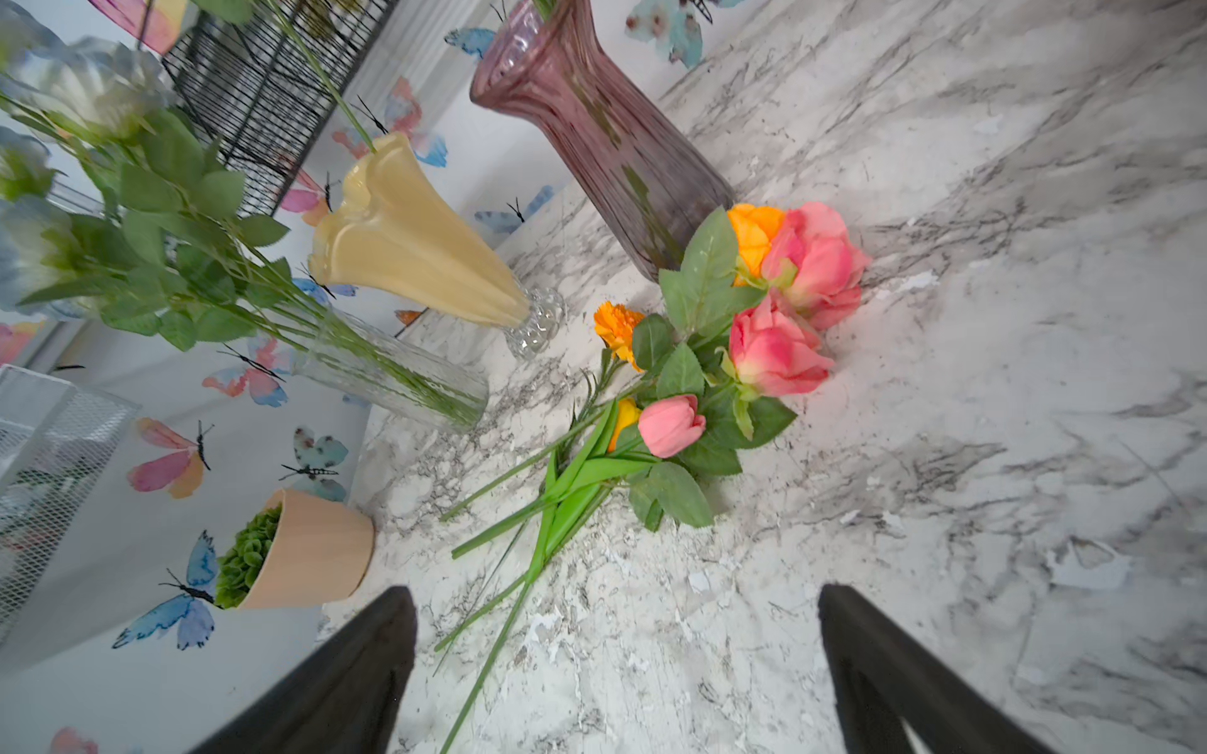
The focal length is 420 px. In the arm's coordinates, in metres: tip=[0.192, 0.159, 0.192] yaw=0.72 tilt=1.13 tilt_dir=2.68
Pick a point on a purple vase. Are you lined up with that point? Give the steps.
Purple vase: pixel (547, 76)
Where the gripper would land, going straight down: (838, 629)
Offset right in the image ≈ -0.043 m
Offset up in the image ≈ 0.256 m
Image right, in the arm's axes = (cos(yaw), sin(yaw)) = (cos(0.72), sin(0.72)) = (0.752, 0.659)
Image up, in the arm's axes = (-sin(yaw), cos(yaw)) = (-0.659, 0.752)
Move = offset right × image right + offset up × image up = -0.043 × (0.752, 0.659) + 0.256 × (-0.659, 0.752) = (-0.201, 0.164) m
Goal = tip + move = (0.192, 0.159) + (-0.201, 0.164) = (-0.009, 0.323) m
Length of the move = √((-0.201)² + 0.164²) = 0.259 m
Lined up (within 0.02 m)? 0.259 ≥ 0.02, so no
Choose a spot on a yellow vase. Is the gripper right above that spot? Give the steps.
Yellow vase: pixel (396, 242)
Where the gripper would land, going straight down: (838, 629)
Offset right in the image ≈ -0.231 m
Offset up in the image ≈ 0.260 m
Image right, in the arm's axes = (cos(yaw), sin(yaw)) = (cos(0.72), sin(0.72)) = (0.752, 0.659)
Image up, in the arm's axes = (-sin(yaw), cos(yaw)) = (-0.659, 0.752)
Move = offset right × image right + offset up × image up = -0.231 × (0.752, 0.659) + 0.260 × (-0.659, 0.752) = (-0.345, 0.043) m
Goal = tip + move = (0.192, 0.159) + (-0.345, 0.043) = (-0.153, 0.202) m
Length of the move = √((-0.345)² + 0.043²) = 0.348 m
Lined up (within 0.02 m)? 0.348 ≥ 0.02, so no
